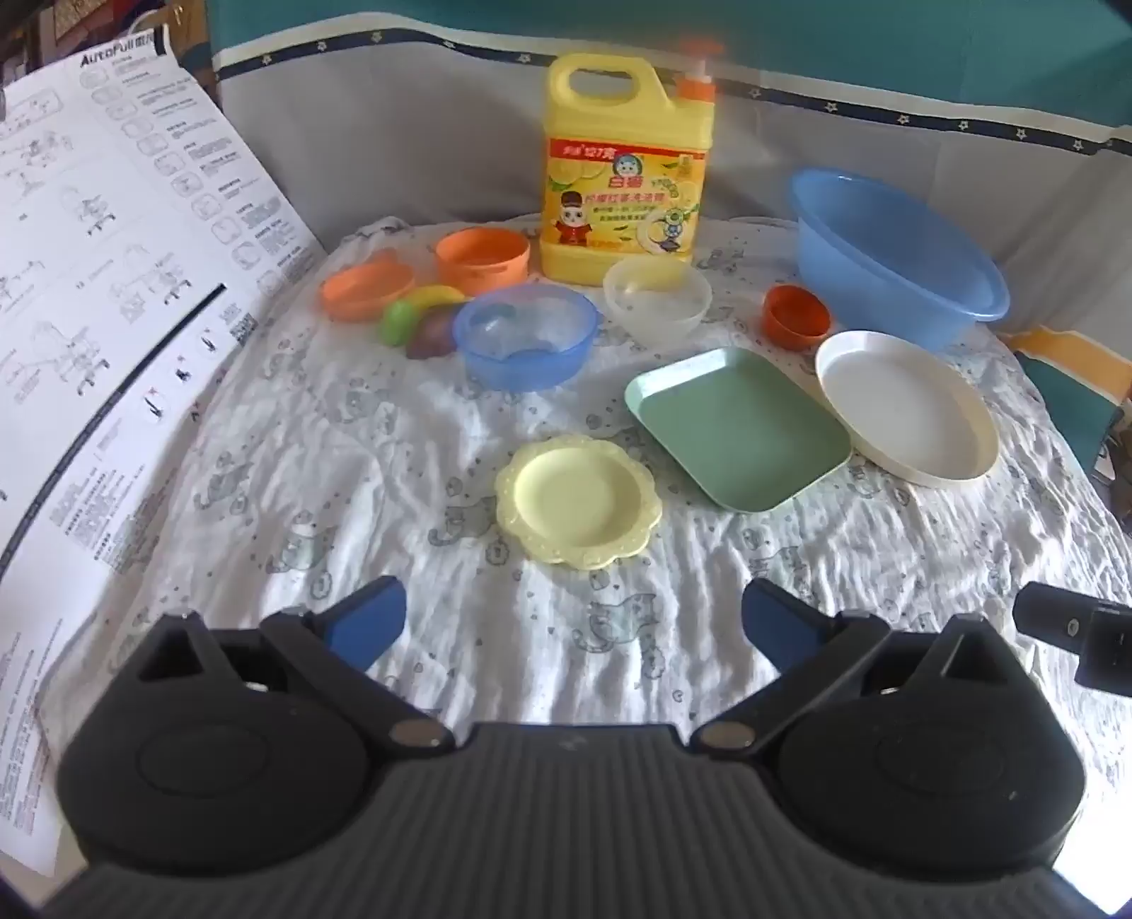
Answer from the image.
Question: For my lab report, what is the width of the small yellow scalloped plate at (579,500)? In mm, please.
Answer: ~101 mm

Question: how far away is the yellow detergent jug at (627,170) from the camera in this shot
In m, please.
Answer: ~0.411 m

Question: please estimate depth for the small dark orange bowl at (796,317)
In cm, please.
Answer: ~44.8 cm

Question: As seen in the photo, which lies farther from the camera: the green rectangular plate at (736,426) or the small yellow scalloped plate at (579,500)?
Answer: The green rectangular plate

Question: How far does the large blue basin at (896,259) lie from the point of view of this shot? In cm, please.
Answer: ~54.8 cm

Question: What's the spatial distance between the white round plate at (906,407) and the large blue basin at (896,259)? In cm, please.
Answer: ~28.5 cm

